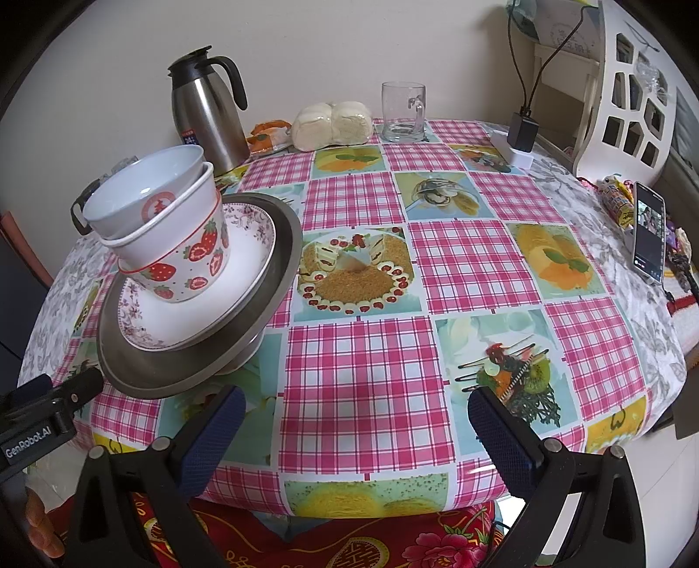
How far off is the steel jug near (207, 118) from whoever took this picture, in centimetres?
34.3 cm or so.
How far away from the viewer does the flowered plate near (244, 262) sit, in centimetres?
I'd say 23.3 cm.
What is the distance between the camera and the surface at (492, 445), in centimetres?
Looks like 8.0 cm.
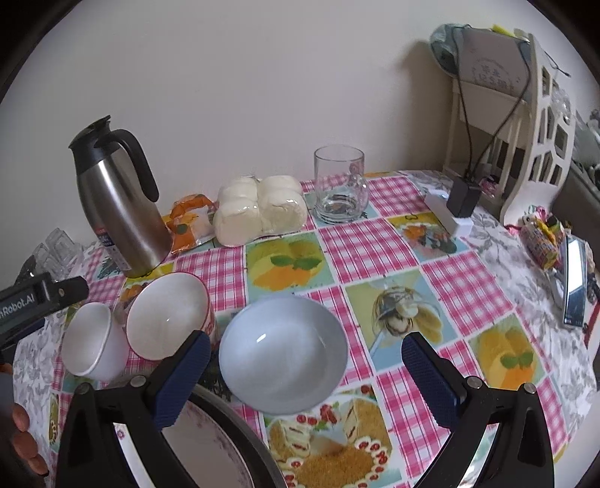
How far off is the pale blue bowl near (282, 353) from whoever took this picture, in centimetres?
22.3 cm or so.
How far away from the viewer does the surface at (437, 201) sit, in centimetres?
I'd say 37.7 cm.
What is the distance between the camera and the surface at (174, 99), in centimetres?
Looks like 32.4 cm.
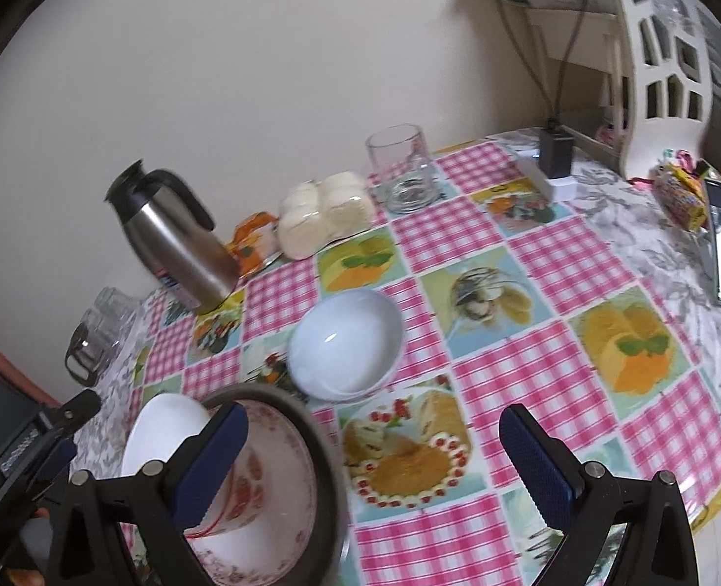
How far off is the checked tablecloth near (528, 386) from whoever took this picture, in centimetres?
22.9 cm or so.
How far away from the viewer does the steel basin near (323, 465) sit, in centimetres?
I'd say 19.4 cm.
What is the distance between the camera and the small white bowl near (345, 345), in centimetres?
Looks like 30.6 cm.
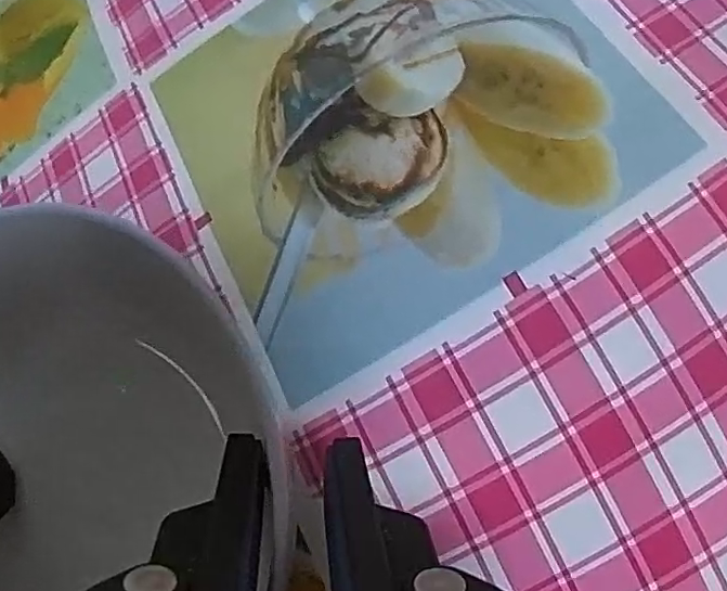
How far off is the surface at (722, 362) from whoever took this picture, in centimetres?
12.3 cm or so.
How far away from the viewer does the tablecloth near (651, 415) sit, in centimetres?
I'd say 12.6 cm.
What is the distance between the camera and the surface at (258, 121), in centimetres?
Looks like 17.8 cm.
